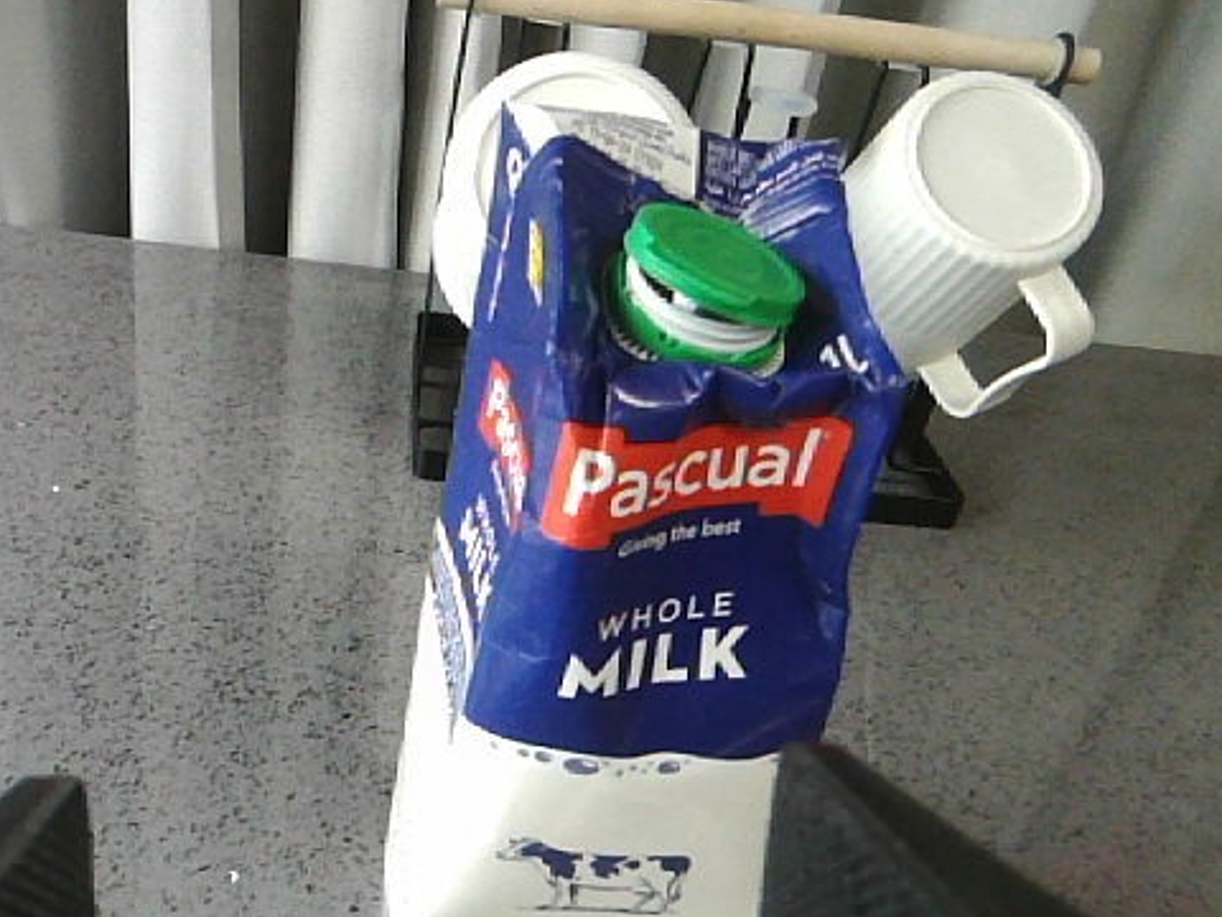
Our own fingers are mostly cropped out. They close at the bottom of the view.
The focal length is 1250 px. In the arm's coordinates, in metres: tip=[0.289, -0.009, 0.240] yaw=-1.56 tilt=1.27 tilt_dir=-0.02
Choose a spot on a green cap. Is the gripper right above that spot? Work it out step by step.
Green cap: at (691, 248)
Spot straight below the gripper: below the picture
Gap right in the picture ≈ 0.036 m
Gap up in the picture ≈ 0.112 m
Picture right, in the arm's axes = (cos(yaw), sin(yaw)) = (cos(-1.56), sin(-1.56)) = (0.011, -1.000)
Picture up, in the arm's axes = (-sin(yaw), cos(yaw)) = (1.000, 0.011)
Move = gap right * picture right + gap up * picture up = 0.036 * (0.011, -1.000) + 0.112 * (1.000, 0.011) = (0.112, -0.035) m
New position = tip + move = (0.289, -0.009) + (0.112, -0.035) = (0.401, -0.044) m
Distance to move = sqrt(0.112^2 + (-0.035)^2) = 0.117 m
Lined up (within 0.02 m)? 0.117 >= 0.02, so no
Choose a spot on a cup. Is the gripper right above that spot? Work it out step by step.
Cup: at (973, 194)
Spot straight below the gripper: below the picture
Gap right in the picture ≈ 0.180 m
Gap up in the picture ≈ 0.324 m
Picture right, in the arm's axes = (cos(yaw), sin(yaw)) = (cos(-1.56), sin(-1.56)) = (0.011, -1.000)
Picture up, in the arm's axes = (-sin(yaw), cos(yaw)) = (1.000, 0.011)
Move = gap right * picture right + gap up * picture up = 0.180 * (0.011, -1.000) + 0.324 * (1.000, 0.011) = (0.326, -0.176) m
New position = tip + move = (0.289, -0.009) + (0.326, -0.176) = (0.615, -0.185) m
Distance to move = sqrt(0.326^2 + (-0.176)^2) = 0.370 m
Lined up (within 0.02 m)? 0.370 >= 0.02, so no
